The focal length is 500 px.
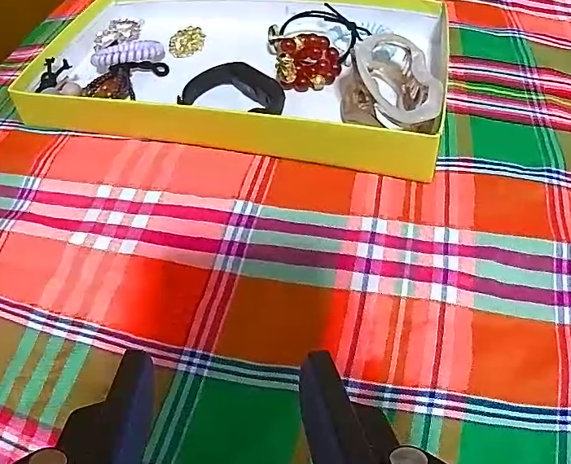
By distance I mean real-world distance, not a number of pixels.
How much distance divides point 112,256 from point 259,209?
79mm

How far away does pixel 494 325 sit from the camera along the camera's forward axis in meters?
0.206

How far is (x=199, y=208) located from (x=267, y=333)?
0.081 meters

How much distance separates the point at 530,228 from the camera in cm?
23.6

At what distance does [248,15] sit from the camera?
36.8cm

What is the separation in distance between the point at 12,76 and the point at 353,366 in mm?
362

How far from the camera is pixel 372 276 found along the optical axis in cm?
22.6

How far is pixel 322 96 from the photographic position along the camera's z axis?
0.305 metres

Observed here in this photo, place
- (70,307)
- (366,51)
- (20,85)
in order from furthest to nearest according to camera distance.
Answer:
(20,85)
(366,51)
(70,307)

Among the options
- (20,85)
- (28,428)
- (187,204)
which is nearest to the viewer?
(28,428)

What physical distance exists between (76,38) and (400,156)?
0.892ft

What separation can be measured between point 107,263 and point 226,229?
63 millimetres

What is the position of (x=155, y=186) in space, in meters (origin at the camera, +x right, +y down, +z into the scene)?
(-0.072, -0.025, 0.270)

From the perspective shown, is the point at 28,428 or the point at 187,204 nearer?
the point at 28,428

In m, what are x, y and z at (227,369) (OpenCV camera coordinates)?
(-0.024, 0.058, 0.203)

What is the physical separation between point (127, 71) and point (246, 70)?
92 mm

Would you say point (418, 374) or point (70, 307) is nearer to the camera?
point (418, 374)

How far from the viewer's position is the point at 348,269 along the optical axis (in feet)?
0.751

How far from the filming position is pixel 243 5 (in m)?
0.363

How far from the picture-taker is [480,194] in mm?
251

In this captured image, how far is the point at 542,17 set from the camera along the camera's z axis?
1.200 ft

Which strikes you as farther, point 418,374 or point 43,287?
point 43,287

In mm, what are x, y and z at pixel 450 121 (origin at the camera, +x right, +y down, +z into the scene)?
(101, -66, 288)
